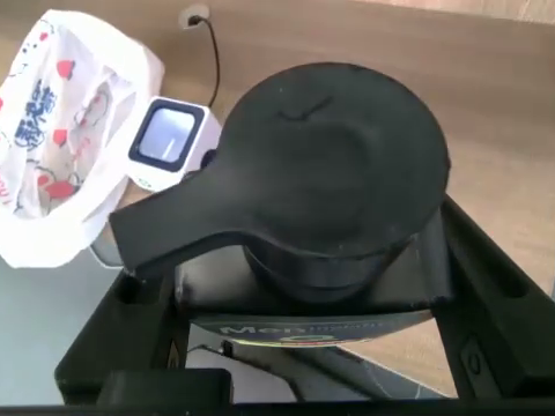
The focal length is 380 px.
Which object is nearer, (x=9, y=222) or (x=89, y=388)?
(x=89, y=388)

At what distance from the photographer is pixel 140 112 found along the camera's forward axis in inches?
21.00

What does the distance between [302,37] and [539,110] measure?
335 mm

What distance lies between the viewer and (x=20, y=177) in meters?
0.538

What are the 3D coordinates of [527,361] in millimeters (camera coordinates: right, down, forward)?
(44, 27, 67)

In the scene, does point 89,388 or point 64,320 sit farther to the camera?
point 64,320

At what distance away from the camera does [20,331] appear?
127.2 cm

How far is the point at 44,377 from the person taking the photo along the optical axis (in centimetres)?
118.4

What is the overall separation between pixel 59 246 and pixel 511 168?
1.850 ft

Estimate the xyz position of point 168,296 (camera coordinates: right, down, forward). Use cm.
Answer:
(-2.5, 2.0, 8.6)

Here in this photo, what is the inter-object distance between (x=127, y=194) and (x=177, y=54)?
0.260 meters

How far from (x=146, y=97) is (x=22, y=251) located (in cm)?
26.3

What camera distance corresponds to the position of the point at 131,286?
0.291 feet

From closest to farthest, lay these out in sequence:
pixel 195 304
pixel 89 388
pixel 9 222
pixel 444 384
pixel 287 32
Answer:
pixel 89 388 → pixel 195 304 → pixel 444 384 → pixel 9 222 → pixel 287 32

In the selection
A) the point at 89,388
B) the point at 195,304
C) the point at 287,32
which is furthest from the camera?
the point at 287,32

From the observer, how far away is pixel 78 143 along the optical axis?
0.576 metres

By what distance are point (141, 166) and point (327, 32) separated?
0.343 m

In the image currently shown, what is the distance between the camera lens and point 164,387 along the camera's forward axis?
6.1 centimetres

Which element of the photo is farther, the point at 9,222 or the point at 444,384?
the point at 9,222

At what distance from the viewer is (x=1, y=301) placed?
134.0 centimetres

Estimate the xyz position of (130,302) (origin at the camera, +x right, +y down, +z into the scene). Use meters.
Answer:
(-0.034, 0.022, 0.087)

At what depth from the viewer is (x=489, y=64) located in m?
0.492

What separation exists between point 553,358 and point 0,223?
1.922ft
